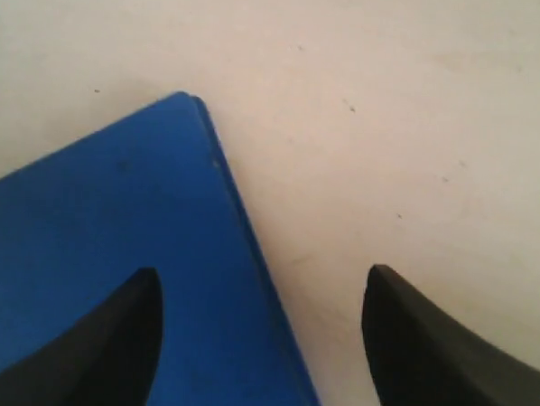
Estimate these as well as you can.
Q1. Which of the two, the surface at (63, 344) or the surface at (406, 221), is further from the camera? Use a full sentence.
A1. Of the pair the surface at (63, 344) and the surface at (406, 221), the one farther out is the surface at (406, 221).

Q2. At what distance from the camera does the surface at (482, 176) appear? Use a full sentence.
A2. The surface at (482, 176) lies at roughly 13.2 centimeters from the camera.

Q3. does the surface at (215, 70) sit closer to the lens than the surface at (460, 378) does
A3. no

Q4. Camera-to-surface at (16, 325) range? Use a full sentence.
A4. The camera's distance to the surface at (16, 325) comes out to 17.1 centimeters.

